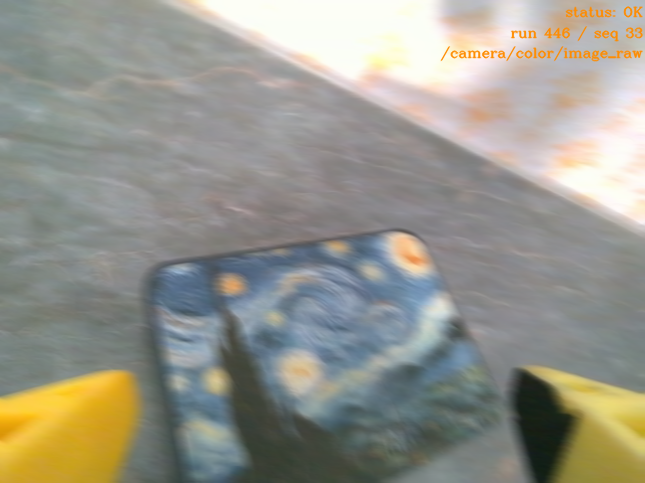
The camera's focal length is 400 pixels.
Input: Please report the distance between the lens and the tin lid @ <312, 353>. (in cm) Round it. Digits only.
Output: 20
